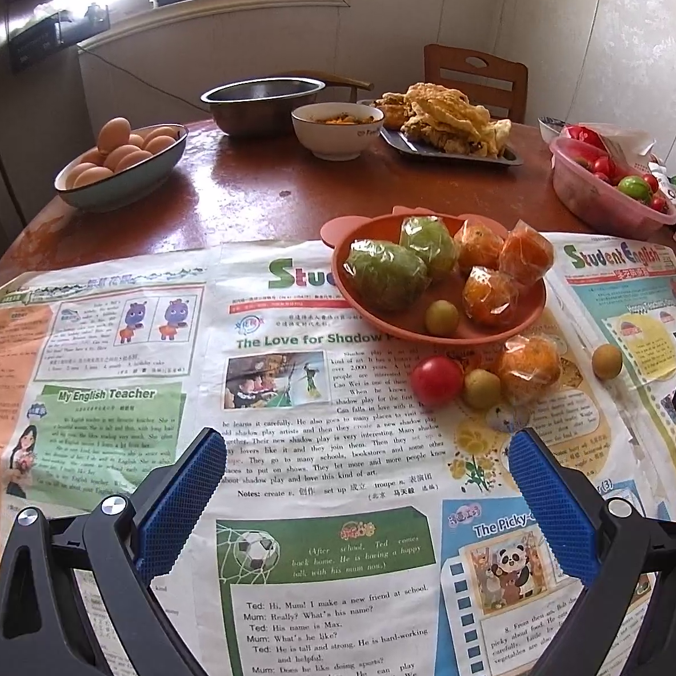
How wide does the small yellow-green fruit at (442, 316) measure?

2.4 cm.

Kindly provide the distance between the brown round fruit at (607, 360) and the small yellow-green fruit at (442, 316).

12.6 cm.

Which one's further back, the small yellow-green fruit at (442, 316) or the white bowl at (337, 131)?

The white bowl.

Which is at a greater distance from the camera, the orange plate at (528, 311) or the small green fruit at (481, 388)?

The orange plate.

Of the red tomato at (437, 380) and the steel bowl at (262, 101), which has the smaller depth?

The red tomato.

